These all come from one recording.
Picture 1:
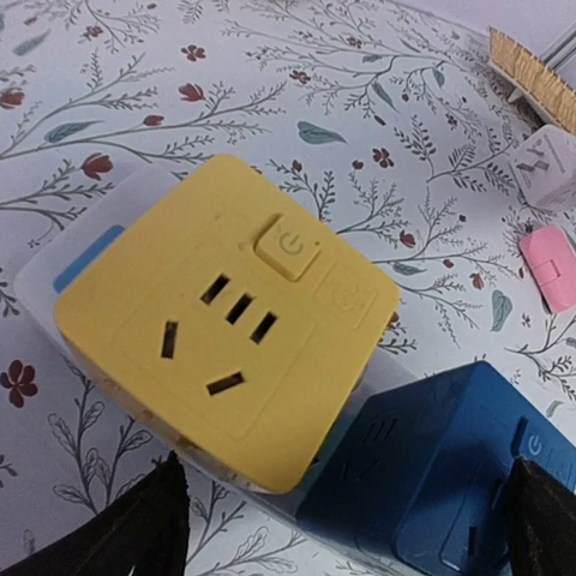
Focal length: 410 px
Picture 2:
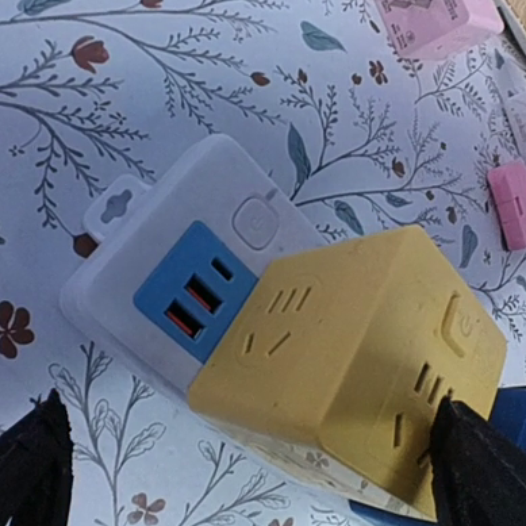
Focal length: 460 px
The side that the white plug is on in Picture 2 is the left.
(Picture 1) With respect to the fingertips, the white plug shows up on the right side of the frame.
